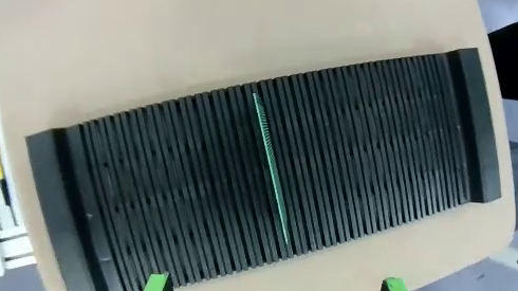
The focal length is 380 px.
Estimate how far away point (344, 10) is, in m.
0.386
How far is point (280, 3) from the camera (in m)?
0.372
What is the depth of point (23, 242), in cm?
46.3
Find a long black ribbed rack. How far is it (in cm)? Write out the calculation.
Pixel: (373, 147)
Edge pixels: (247, 84), (291, 255)
Size in pixels = √((291 − 247)² + (255 − 84)²) = 177 px
Real size ≈ 17.4 cm
Distance from the camera = focal length × real size ÷ size in pixels = 380 × 17.4 ÷ 177 = 37.4 cm
